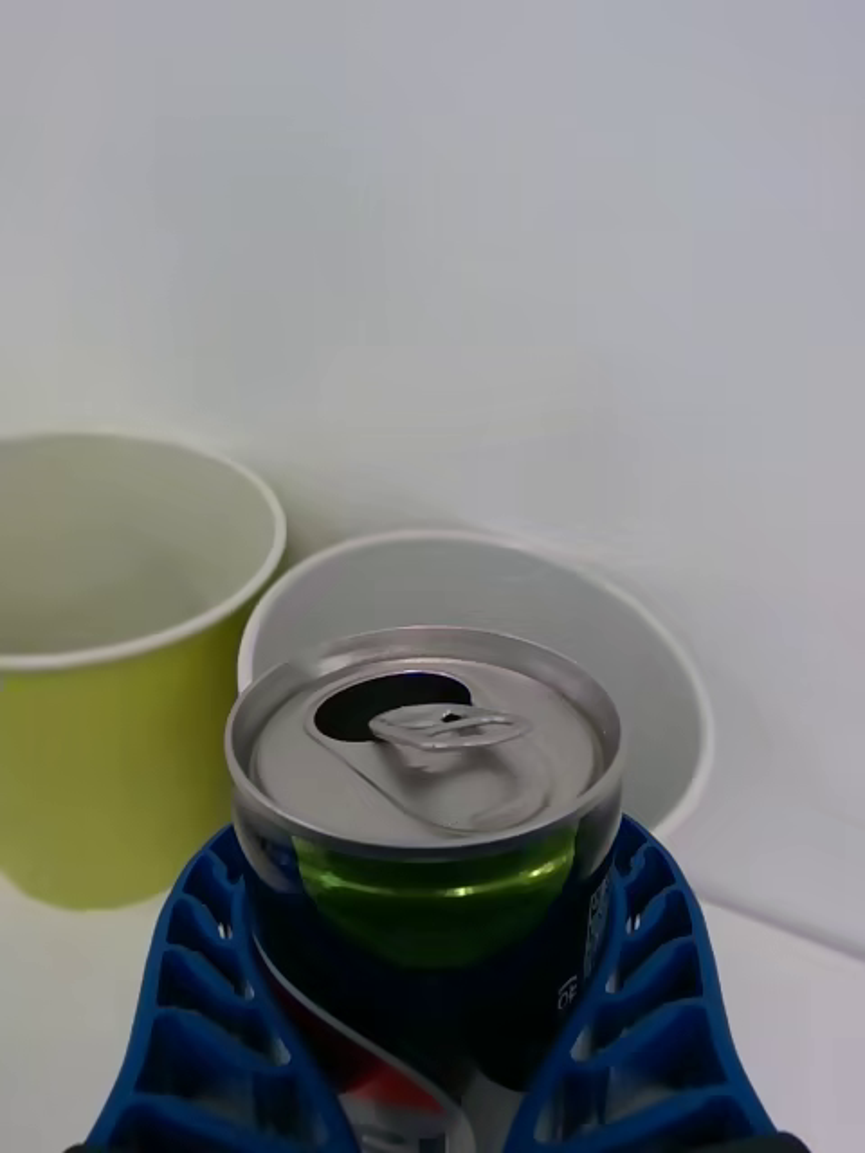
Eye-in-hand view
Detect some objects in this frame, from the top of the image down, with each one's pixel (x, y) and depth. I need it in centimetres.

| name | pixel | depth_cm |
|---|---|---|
| green paper cup | [132, 571] | 46.7 |
| white paper cup | [364, 584] | 37.5 |

